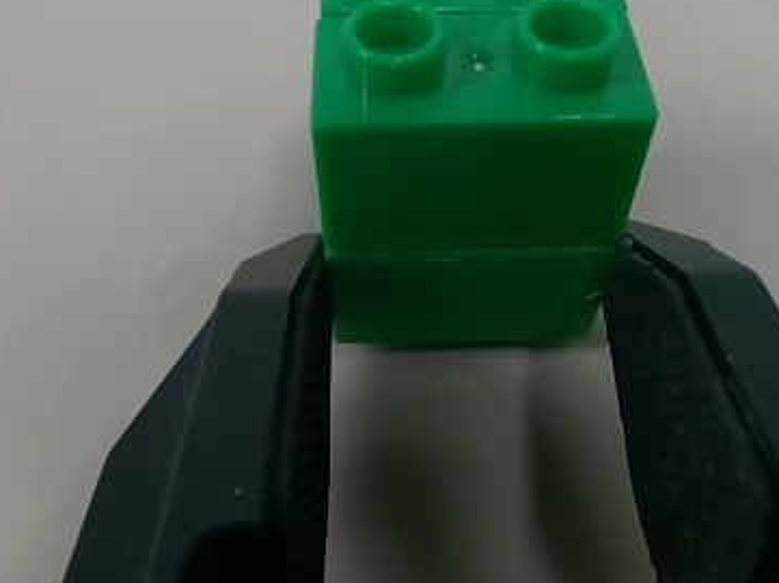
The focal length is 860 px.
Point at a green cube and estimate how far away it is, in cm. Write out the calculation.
Position in the image: (475, 134)
Edges: (311, 127), (654, 127)
Apparent size = 654 - 311 = 343 px
Real size ~ 3.2 cm
Distance = focal length * real size / apparent size = 860 * 3.2 / 343 = 8.0 cm
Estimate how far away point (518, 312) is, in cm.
10.4
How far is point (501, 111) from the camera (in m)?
0.080
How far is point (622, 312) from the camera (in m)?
0.093
